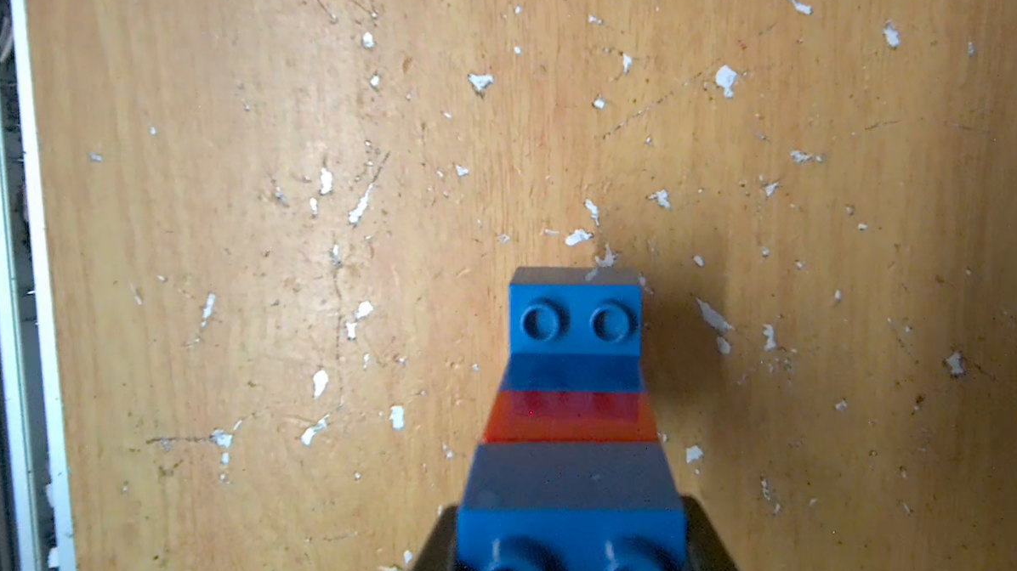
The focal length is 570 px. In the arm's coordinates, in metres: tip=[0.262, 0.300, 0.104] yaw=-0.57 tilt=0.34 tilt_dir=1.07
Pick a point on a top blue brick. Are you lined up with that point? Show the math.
Top blue brick: at (572, 310)
Going straight down, the gripper lands at: (555, 534)
Error right in the image: about 0.002 m
Error up in the image: about 0.024 m
Image right, in the arm's axes = (cos(yaw), sin(yaw)) = (cos(-0.57), sin(-0.57)) = (0.842, -0.540)
Image up, in the arm's axes = (-sin(yaw), cos(yaw)) = (0.540, 0.842)
Move = error right * image right + error up * image up = 0.002 * (0.842, -0.540) + 0.024 * (0.540, 0.842) = (0.015, 0.019) m
Goal = tip + move = (0.262, 0.300) + (0.015, 0.019) = (0.277, 0.319) m
Length of the move = sqrt(0.015^2 + 0.019^2) = 0.024 m
Lined up (within 0.02 m)? 0.024 >= 0.02, so no
